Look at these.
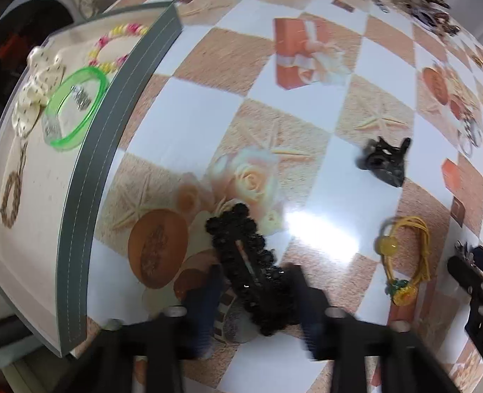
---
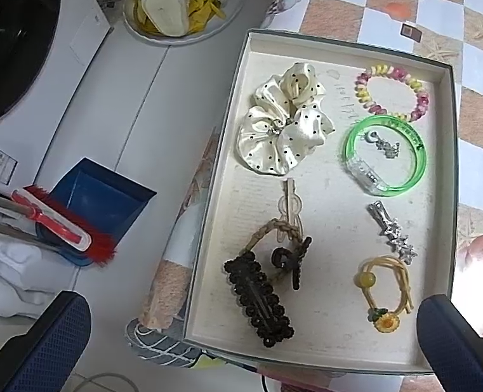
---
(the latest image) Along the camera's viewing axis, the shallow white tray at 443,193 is three hundred twenty-four millimetres out.
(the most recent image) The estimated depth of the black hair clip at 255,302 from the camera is three hundred thirteen millimetres.
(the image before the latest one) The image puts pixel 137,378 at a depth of one hundred fourteen millimetres.
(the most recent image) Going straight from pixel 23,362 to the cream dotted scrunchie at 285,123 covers three hundred millimetres.
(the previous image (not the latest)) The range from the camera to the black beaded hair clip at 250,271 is one hundred fifteen millimetres.
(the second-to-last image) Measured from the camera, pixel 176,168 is one hundred thirty-five millimetres away.
